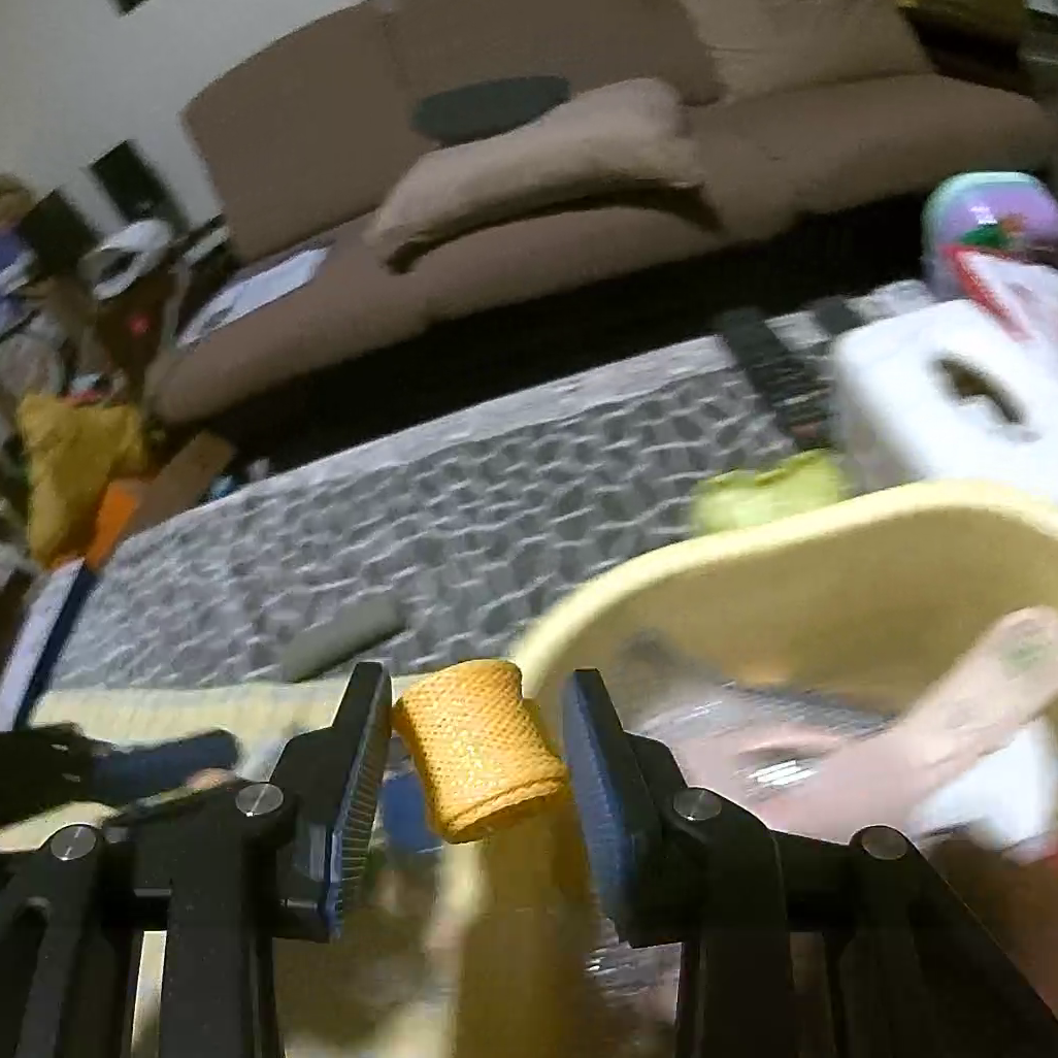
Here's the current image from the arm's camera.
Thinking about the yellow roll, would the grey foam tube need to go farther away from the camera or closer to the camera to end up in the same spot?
closer

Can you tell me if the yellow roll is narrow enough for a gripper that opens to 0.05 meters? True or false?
true

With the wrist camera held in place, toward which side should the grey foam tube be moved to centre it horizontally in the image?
right

